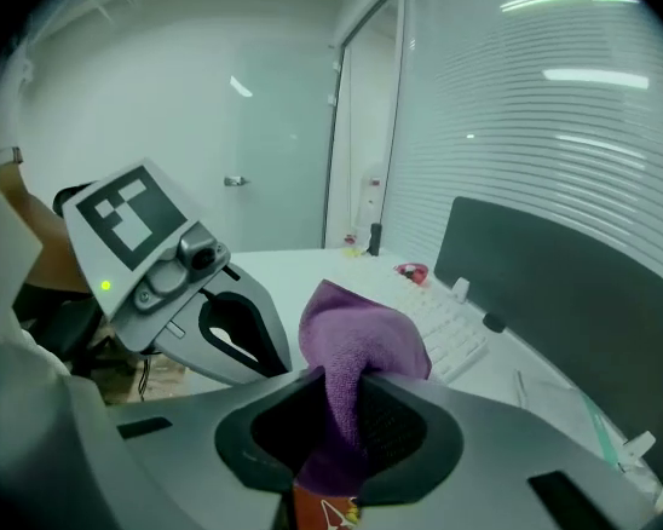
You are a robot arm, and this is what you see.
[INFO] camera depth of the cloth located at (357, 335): 11 cm
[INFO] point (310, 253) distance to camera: 63 cm
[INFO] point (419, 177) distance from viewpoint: 59 cm
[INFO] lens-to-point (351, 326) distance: 12 cm
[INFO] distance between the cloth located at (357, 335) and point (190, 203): 190 cm
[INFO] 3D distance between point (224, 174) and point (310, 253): 135 cm
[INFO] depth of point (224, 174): 138 cm
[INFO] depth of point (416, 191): 61 cm
